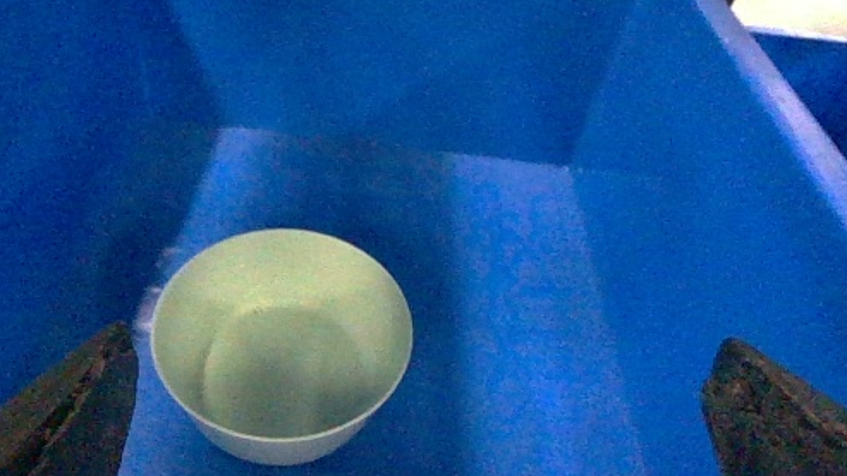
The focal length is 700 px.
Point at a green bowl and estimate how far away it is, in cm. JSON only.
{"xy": [282, 344], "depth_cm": 37.2}
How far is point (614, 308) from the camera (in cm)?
39.6
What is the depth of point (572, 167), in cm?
49.4
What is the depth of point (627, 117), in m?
0.41
